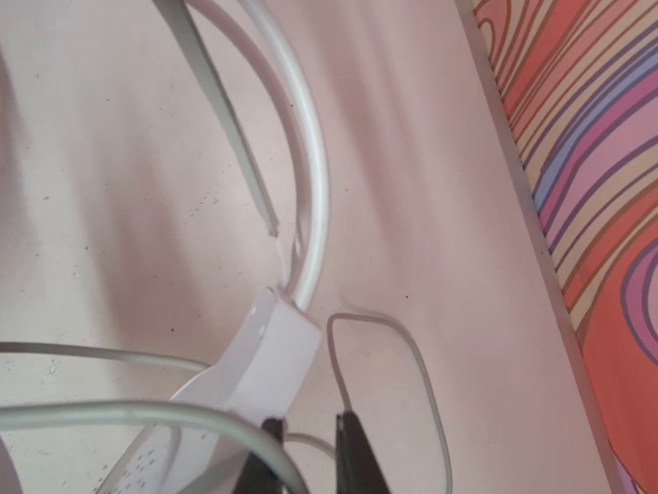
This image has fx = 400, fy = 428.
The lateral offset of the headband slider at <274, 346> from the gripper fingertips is 1.0cm to the left.
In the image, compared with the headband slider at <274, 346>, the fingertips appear lower.
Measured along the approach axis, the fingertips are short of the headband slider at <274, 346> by 3.5cm.
